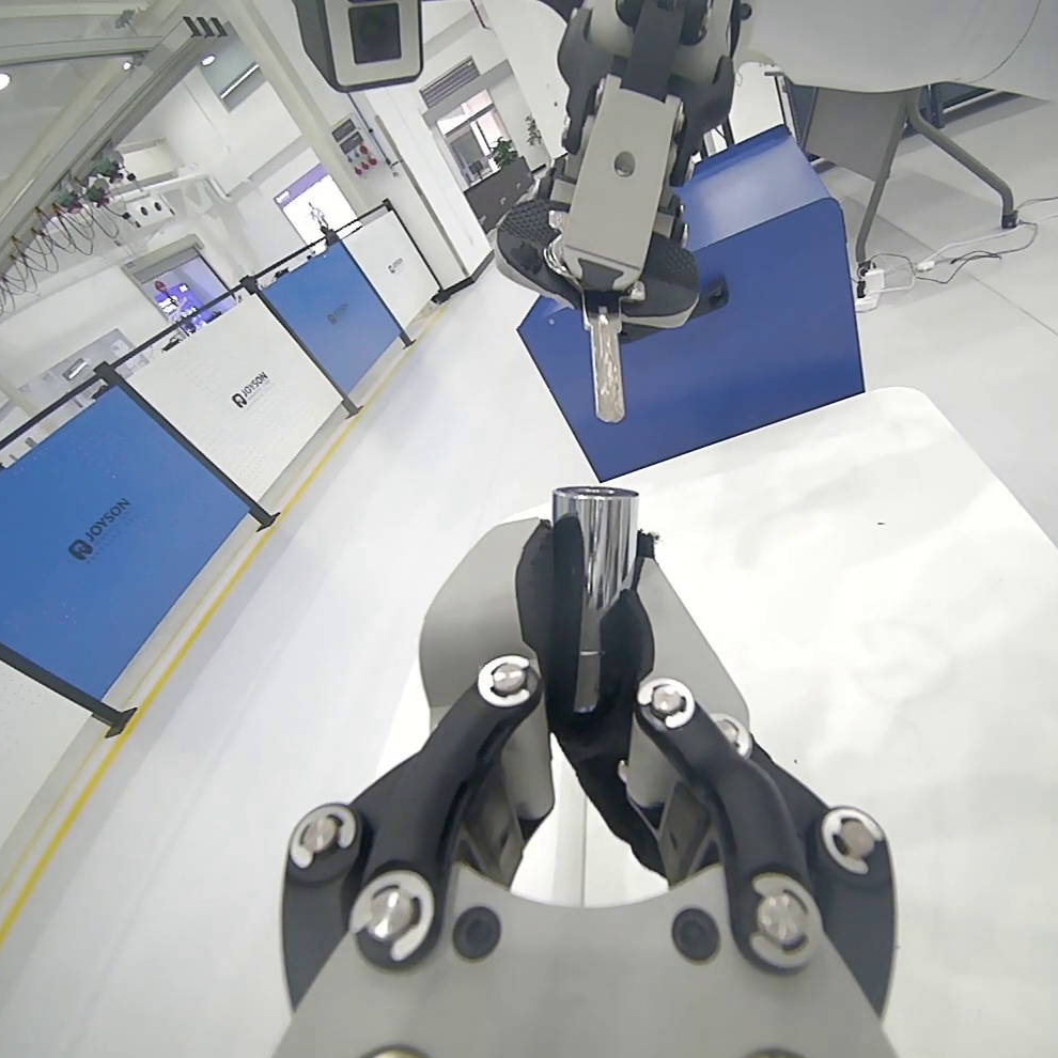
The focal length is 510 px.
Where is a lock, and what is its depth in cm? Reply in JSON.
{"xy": [597, 556], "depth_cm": 10.9}
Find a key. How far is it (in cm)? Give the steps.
Position in the image: (603, 369)
Edge pixels: (600, 295), (611, 422)
Apparent size = sqrt((611 - 600)^2 + (422 - 295)^2) = 127 px
Real size: about 3.4 cm
Distance = focal length * real size / apparent size = 510 * 3.4 / 127 = 13.7 cm
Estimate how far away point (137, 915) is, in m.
1.410
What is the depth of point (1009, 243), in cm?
183.1
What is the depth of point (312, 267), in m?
4.124
